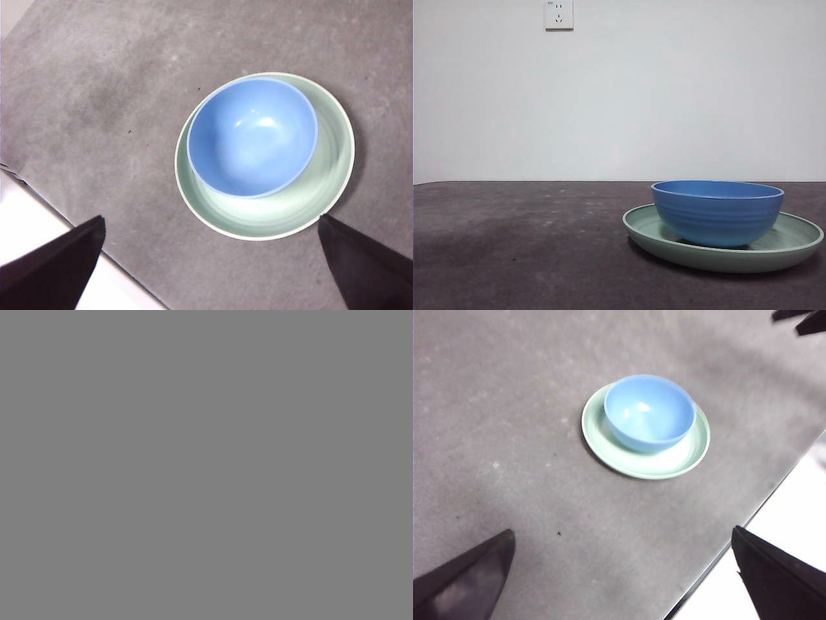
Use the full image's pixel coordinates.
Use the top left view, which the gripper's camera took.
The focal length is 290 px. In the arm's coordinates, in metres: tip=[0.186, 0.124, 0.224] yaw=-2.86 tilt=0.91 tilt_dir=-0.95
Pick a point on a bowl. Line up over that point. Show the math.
Bowl: pixel (252, 137)
Where the gripper would land: (290, 269)
Offset right in the picture ≈ -0.027 m
Offset up in the picture ≈ 0.149 m
Picture right, in the arm's axes = (cos(yaw), sin(yaw)) = (cos(-2.86), sin(-2.86)) = (-0.961, -0.278)
Picture up, in the arm's axes = (-sin(yaw), cos(yaw)) = (0.278, -0.961)
Move = offset right × picture right + offset up × picture up = -0.027 × (-0.961, -0.278) + 0.149 × (0.278, -0.961) = (0.067, -0.136) m
New position = tip + move = (0.186, 0.124) + (0.067, -0.136) = (0.253, -0.012) m
Distance to move = √(0.067² + (-0.136)²) = 0.152 m
Lined up before moving (within 0.02 m)? 0.152 ≥ 0.02, so no
